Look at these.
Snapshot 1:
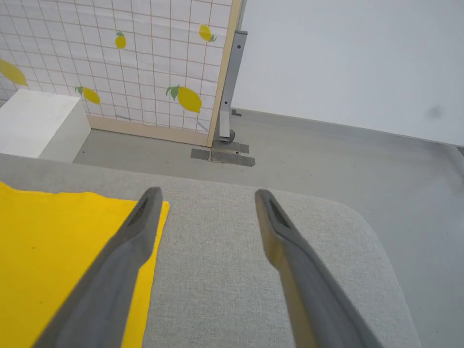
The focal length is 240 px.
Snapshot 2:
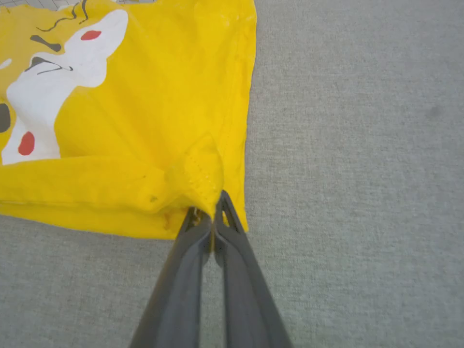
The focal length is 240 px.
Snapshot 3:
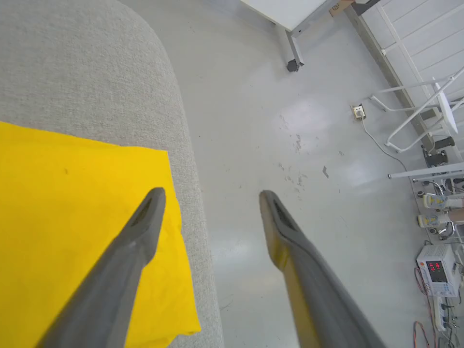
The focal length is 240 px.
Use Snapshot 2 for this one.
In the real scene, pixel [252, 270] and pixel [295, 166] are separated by 107 mm, point to point.
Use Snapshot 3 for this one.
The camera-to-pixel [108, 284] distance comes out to 59 mm.
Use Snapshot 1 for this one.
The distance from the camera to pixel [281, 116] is 1053 mm.
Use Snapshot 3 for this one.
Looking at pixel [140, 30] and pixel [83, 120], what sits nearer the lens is pixel [83, 120].
